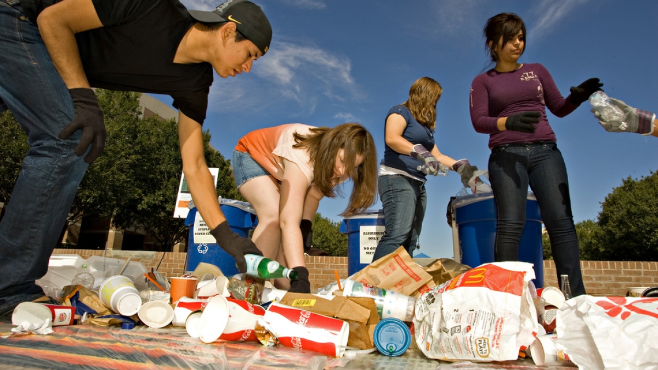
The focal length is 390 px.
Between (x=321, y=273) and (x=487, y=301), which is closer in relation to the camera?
(x=487, y=301)

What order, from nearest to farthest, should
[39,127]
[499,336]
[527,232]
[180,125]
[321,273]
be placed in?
[499,336], [39,127], [180,125], [527,232], [321,273]

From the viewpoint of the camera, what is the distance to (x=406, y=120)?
2.83 m

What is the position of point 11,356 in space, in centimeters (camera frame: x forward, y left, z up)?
(101, 82, -44)

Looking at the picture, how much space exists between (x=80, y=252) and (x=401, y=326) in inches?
370

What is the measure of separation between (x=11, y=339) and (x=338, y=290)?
3.78 ft

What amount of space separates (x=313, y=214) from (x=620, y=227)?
723 inches

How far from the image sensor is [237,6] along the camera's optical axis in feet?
5.56

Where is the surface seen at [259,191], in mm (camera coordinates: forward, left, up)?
(2445, 437, -38)

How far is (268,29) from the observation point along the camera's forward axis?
5.65 feet

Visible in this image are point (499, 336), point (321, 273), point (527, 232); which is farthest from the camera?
point (321, 273)

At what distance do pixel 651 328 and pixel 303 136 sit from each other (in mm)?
1825

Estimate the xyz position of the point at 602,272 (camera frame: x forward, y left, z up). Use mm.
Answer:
(5730, -4012, -1277)

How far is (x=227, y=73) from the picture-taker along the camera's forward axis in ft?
5.86

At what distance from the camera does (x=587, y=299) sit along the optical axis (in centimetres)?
105

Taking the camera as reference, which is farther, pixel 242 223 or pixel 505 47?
pixel 242 223

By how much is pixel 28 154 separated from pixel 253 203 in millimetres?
1243

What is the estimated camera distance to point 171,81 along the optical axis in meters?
1.80

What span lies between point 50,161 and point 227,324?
92 centimetres

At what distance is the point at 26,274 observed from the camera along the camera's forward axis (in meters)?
1.50

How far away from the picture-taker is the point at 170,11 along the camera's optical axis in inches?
64.9

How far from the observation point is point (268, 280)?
238 centimetres
